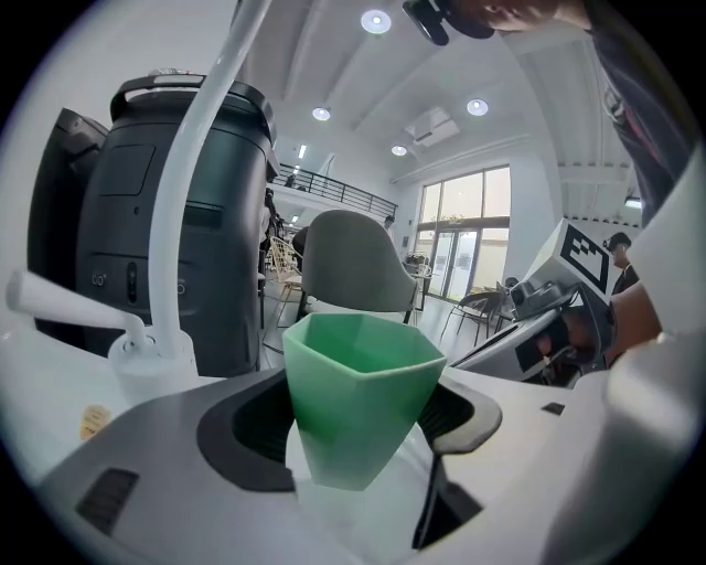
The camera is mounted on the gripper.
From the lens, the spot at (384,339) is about 11.2 centimeters away.
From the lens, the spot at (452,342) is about 175.8 centimeters away.
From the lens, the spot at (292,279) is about 103.1 centimeters away.
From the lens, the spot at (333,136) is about 441.6 centimeters away.
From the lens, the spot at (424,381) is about 6.3 centimeters away.
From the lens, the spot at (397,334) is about 10.7 centimeters away.
